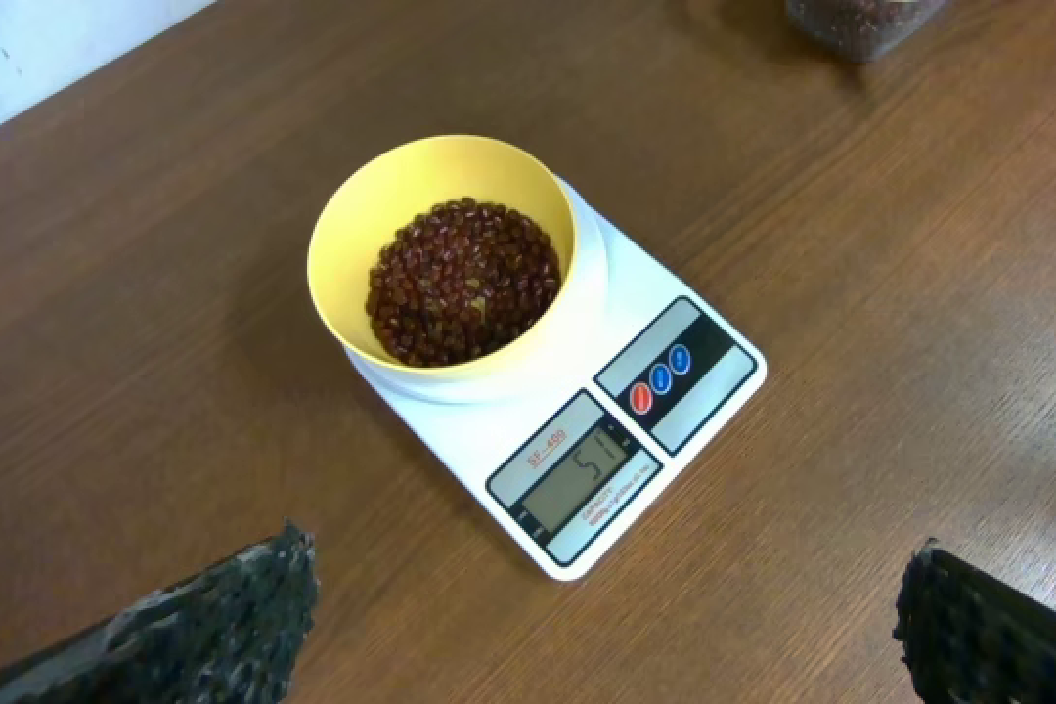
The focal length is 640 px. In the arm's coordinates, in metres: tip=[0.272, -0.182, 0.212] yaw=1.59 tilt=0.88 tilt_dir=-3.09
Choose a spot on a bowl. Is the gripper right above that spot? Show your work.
Bowl: at (450, 167)
Spot straight below the gripper: (635, 622)
Offset right in the picture ≈ -0.089 m
Offset up in the picture ≈ 0.207 m
Picture right, in the arm's axes = (cos(yaw), sin(yaw)) = (cos(1.59), sin(1.59)) = (-0.019, 1.000)
Picture up, in the arm's axes = (-sin(yaw), cos(yaw)) = (-1.000, -0.019)
Move = offset right × picture right + offset up × picture up = -0.089 × (-0.019, 1.000) + 0.207 × (-1.000, -0.019) = (-0.205, -0.093) m
Target = tip + move = (0.272, -0.182) + (-0.205, -0.093) = (0.067, -0.275) m
Distance to move = √((-0.205)² + (-0.093)²) = 0.225 m
Lined up (within 0.02 m)? 0.225 ≥ 0.02, so no
